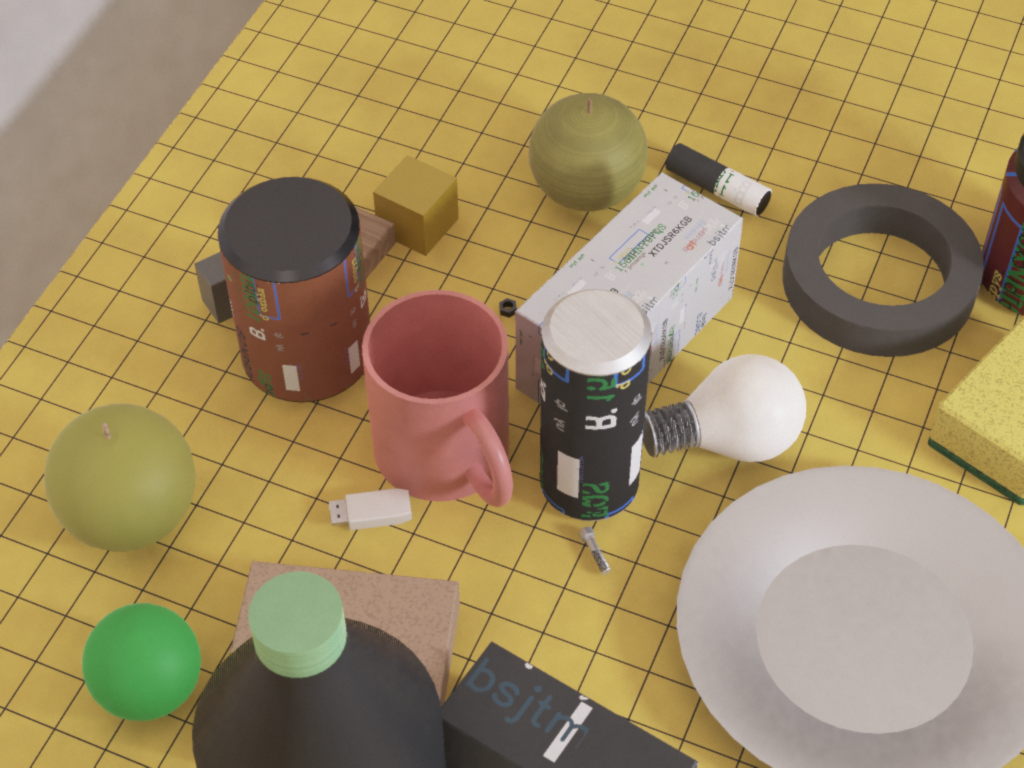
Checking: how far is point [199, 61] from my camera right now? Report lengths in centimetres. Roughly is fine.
146 centimetres

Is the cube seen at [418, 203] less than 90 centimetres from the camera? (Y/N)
N

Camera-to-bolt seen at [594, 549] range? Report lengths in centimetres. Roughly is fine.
97 centimetres

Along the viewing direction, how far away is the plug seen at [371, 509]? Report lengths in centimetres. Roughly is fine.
98 centimetres

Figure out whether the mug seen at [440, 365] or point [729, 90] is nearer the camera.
the mug seen at [440, 365]

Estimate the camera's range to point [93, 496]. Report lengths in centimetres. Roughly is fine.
92 centimetres

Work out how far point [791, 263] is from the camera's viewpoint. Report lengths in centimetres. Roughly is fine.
106 centimetres

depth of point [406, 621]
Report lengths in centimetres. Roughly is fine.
92 centimetres

